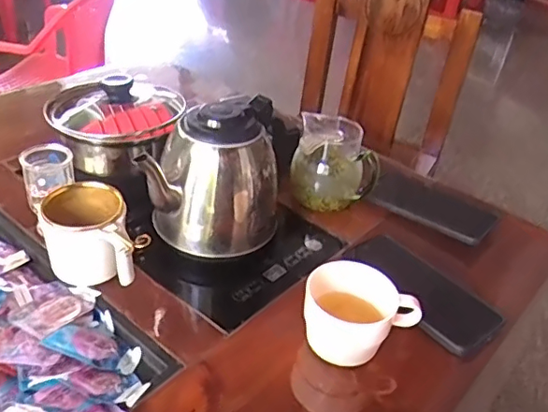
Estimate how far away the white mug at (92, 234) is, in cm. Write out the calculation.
Endpoints: (87, 181), (87, 287)
True size ~ 9.9 cm
Size in the image = 287 - 181 = 106 px
Focal length ~ 560 px
Depth = focal length * true size / size in the image = 560 * 9.9 / 106 = 52.3 cm
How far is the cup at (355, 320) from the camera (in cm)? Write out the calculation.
Endpoints: (303, 313), (422, 313)
True size ~ 10.7 cm
Size in the image = 422 - 303 = 119 px
Depth = focal length * true size / size in the image = 560 * 10.7 / 119 = 50.4 cm
